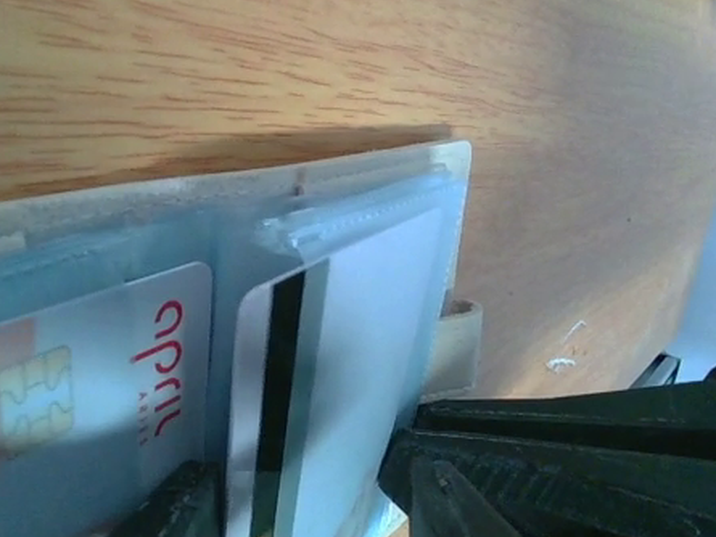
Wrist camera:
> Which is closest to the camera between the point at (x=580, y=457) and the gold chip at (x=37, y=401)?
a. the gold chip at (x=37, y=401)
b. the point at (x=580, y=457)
a.
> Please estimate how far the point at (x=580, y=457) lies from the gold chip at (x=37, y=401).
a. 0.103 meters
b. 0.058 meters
a.
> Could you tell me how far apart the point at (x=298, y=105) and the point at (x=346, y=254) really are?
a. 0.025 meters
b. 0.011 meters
a.
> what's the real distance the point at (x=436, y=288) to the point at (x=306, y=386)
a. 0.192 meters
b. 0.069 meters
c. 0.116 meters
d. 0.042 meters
d.
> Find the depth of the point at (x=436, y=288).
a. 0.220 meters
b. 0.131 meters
b.
